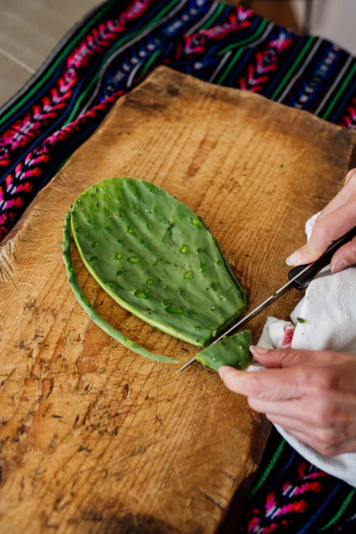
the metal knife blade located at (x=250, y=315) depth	636 mm
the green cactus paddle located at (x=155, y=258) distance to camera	663 mm
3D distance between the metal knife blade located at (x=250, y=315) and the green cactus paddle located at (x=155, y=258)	94 mm
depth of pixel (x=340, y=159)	764 mm
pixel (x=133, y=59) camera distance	904 mm
